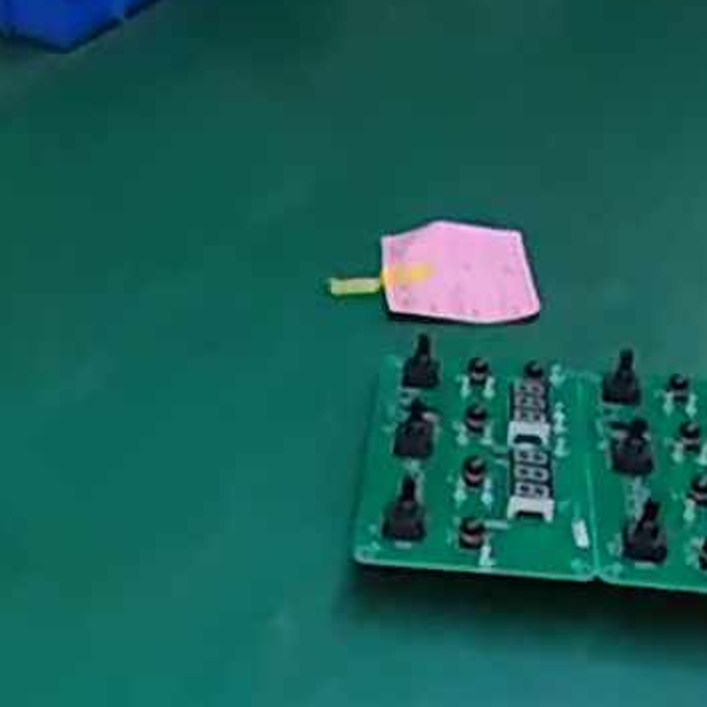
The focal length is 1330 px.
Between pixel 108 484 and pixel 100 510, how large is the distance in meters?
0.016

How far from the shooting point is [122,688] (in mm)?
543

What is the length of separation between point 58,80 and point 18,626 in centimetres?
48.0

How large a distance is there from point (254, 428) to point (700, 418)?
217 millimetres

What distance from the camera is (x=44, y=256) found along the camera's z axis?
2.509ft

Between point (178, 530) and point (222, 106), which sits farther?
point (222, 106)

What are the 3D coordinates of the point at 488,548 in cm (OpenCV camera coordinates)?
(5.7, 8.2, 56.0)

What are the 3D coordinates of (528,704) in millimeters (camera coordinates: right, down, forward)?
(70, 140, 538)

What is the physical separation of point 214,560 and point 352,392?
126mm

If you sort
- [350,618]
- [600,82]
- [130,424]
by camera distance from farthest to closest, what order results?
1. [600,82]
2. [130,424]
3. [350,618]

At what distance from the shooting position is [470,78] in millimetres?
995

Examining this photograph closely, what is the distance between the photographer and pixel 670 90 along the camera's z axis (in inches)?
36.60

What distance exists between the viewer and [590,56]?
3.203 ft

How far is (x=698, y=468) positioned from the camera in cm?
61.3

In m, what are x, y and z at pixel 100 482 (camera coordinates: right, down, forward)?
(-0.117, 0.060, 0.623)

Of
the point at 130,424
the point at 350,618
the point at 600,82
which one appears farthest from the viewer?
the point at 600,82

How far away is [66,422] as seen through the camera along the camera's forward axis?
2.152ft

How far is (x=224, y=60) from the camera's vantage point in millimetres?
1025

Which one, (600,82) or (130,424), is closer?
(130,424)

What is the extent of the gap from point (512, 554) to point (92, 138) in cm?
45.1

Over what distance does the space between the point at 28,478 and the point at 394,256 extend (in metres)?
0.251

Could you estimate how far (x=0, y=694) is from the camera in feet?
1.758
